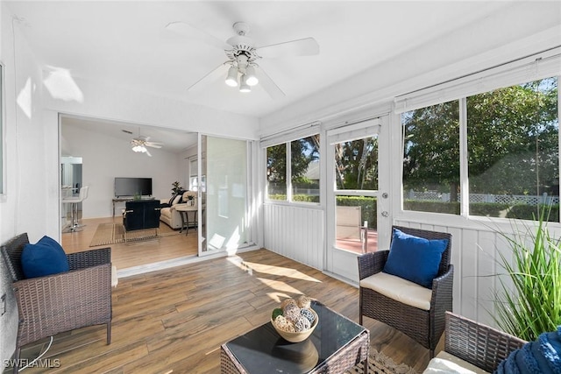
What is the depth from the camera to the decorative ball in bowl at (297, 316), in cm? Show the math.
Edges: (277, 333), (311, 299)
Actual span across the line of sight ≈ 25.2 cm
Span in pixels = √((311 − 277)² + (333 − 299)²) = 48 px
Focal length ≈ 230 px
Depth = focal length × actual span / span in pixels = 230 × 25.2 / 48 = 120.8 cm
